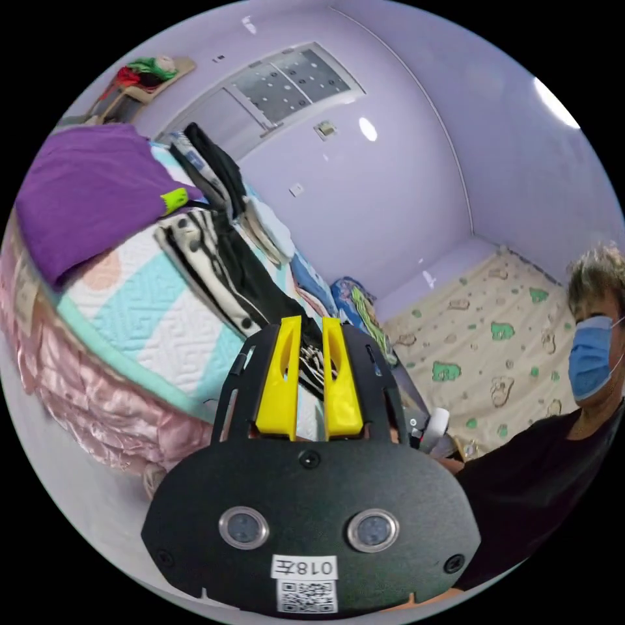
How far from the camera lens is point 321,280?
6.705 ft

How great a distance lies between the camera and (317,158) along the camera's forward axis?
1405mm

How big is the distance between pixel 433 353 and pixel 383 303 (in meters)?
1.060

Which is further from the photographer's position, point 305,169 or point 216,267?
point 305,169

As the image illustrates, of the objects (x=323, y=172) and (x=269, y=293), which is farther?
(x=323, y=172)

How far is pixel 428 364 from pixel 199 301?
189.0 cm

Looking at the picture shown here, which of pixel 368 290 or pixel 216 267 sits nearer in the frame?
pixel 216 267

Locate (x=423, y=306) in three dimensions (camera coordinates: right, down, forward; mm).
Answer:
(1301, -134, 1962)

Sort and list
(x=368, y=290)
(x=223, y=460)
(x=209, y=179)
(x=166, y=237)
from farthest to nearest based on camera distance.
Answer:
(x=368, y=290) → (x=209, y=179) → (x=166, y=237) → (x=223, y=460)

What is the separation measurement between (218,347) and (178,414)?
0.380 ft

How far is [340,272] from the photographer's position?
7.287ft

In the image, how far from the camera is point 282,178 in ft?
4.861

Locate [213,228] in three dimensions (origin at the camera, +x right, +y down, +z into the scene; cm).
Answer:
(-18.4, -16.2, 28.0)

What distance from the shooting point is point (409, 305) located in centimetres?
215.0

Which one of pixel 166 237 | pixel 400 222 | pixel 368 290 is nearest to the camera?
pixel 166 237

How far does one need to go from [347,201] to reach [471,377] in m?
2.129

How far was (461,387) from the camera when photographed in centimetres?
124.9

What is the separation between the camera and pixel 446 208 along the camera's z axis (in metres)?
1.835

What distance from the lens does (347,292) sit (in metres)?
2.052

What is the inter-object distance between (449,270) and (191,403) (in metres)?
2.840

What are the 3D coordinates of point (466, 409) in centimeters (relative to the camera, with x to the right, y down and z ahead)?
(129.6, 78.1, 111.7)

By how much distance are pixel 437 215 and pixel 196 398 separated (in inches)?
113.48

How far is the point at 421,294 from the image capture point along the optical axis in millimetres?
2131
